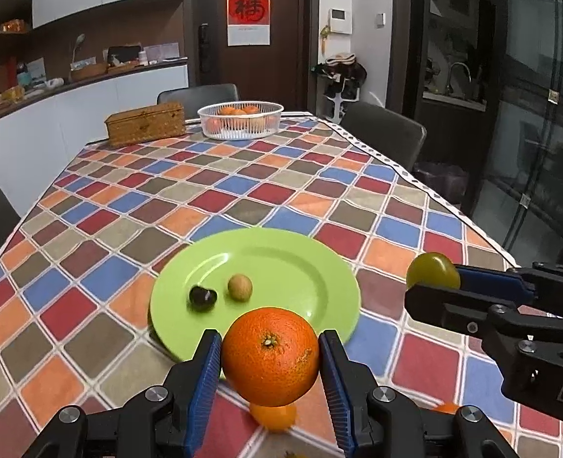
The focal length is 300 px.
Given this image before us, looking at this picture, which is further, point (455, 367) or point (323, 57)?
point (323, 57)

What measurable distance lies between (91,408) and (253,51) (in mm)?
2473

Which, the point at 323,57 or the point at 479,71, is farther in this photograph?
the point at 479,71

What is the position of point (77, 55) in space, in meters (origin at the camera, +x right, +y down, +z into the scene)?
(-1.399, -1.282, 1.511)

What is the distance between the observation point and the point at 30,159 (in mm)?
1119

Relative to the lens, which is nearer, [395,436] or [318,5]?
[395,436]

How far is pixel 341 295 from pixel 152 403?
0.26 m

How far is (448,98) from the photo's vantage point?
1948mm

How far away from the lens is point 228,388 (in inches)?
9.06

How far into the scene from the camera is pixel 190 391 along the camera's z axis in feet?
0.25

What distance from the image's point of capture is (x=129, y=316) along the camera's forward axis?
0.956ft

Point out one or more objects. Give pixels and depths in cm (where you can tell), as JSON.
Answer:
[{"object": "woven box", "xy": [145, 122], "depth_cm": 83.0}, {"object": "white mesh basket", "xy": [240, 119]}, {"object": "green plate", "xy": [298, 266], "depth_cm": 36.1}, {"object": "dark glossy fruit", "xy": [202, 296], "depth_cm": 29.1}, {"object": "table", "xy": [116, 202], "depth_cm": 51.8}, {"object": "small tan fruit", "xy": [240, 287], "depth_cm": 30.4}]

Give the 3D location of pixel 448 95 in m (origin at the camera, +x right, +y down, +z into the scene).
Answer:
(1.609, -1.328, 2.391)

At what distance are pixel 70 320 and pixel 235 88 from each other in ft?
4.04

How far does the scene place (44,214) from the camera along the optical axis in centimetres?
49.8

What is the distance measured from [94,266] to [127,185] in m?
0.27

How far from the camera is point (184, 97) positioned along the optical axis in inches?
46.30

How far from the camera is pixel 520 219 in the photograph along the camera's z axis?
1079mm
